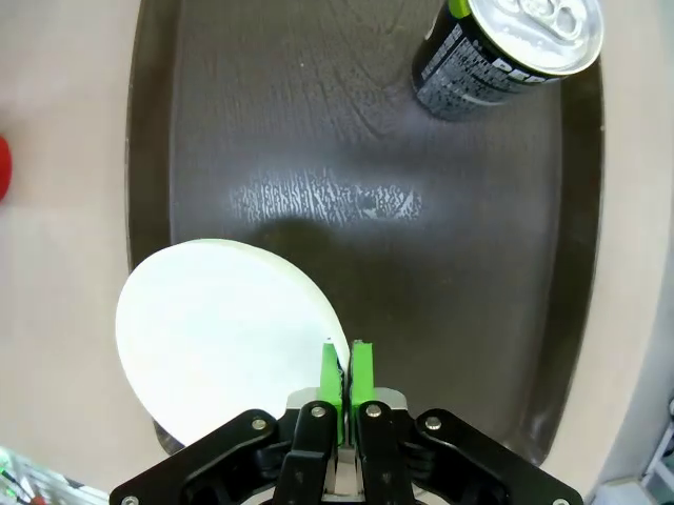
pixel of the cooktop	no cooktop in view
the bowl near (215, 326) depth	0.16 metres
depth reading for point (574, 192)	0.19 metres
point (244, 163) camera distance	0.22 metres
